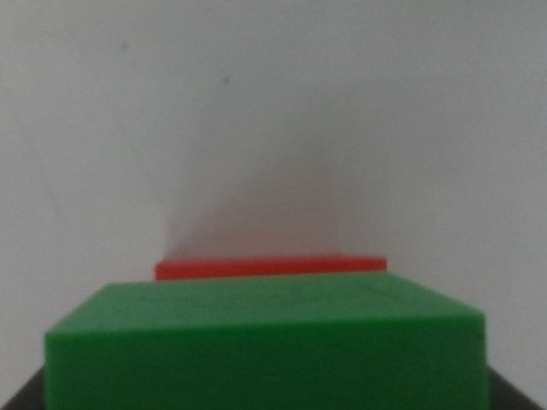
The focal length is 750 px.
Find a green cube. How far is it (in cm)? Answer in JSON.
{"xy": [259, 395], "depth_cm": 9.0}
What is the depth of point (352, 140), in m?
0.205
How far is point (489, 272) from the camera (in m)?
0.205
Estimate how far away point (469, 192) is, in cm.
20.6
